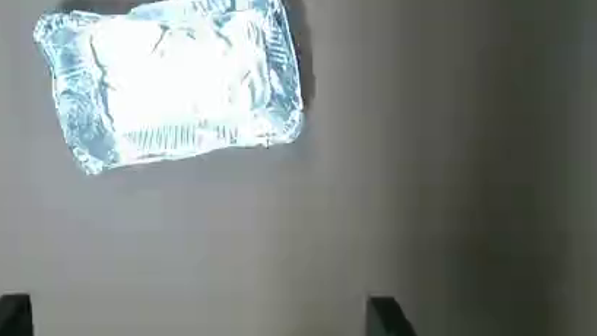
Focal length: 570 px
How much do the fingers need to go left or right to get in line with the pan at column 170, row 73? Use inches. I'd say 2.3 in to the left.
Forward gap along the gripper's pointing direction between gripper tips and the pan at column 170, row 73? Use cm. Estimated 39.6 cm.
